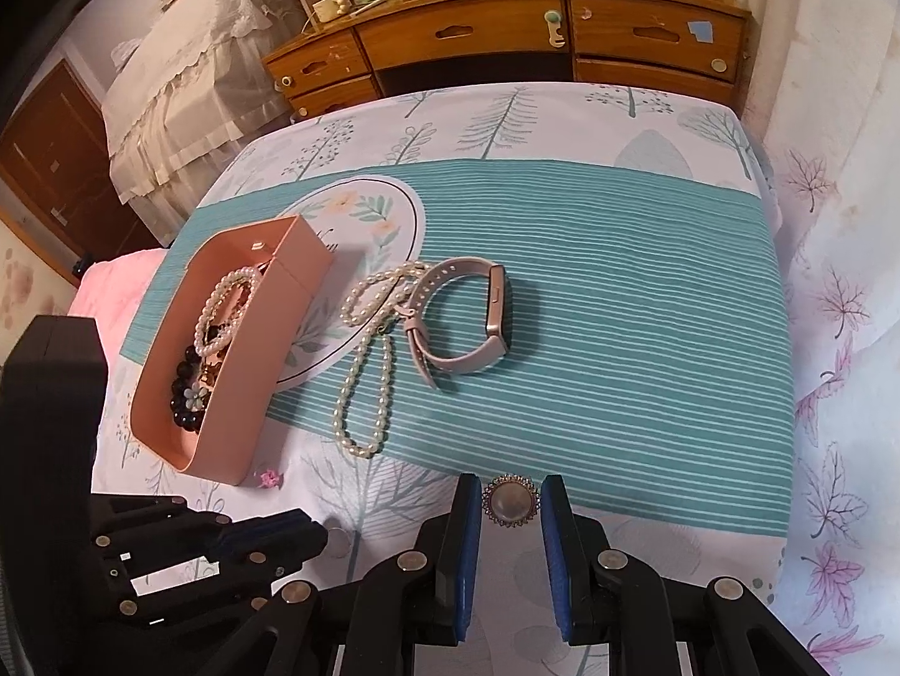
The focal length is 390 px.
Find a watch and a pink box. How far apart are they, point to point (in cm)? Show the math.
Watch: at (462, 266), depth: about 21.9 cm
Pink box: at (220, 455), depth: about 18.1 cm
Offset across the image: about 18.3 cm
Depth offset = 21.9 - 18.1 = 3.8 cm
Distance = sqrt(offset across the image^2 + depth offset^2) = sqrt(18.3^2 + 3.8^2) = 18.7 cm
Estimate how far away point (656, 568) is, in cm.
15.2
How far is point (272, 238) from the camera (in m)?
0.24
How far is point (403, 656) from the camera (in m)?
0.05
